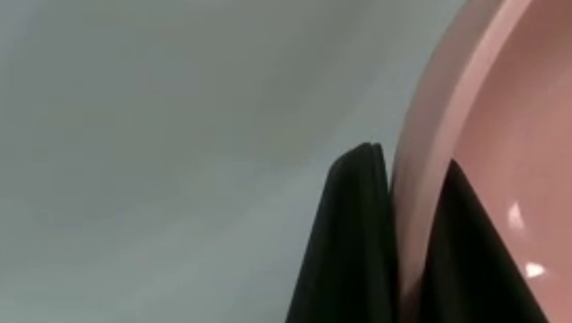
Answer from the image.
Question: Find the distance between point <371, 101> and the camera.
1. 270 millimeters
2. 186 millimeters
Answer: 1

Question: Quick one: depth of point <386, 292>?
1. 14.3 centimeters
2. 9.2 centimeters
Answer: 2

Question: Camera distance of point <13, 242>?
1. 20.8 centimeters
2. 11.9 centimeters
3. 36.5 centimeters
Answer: 1

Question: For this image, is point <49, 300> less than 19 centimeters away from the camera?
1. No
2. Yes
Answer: 1

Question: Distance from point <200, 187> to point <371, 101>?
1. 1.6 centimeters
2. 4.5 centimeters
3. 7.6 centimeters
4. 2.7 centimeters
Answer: 3

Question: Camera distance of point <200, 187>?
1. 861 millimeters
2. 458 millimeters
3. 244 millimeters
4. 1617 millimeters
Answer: 3

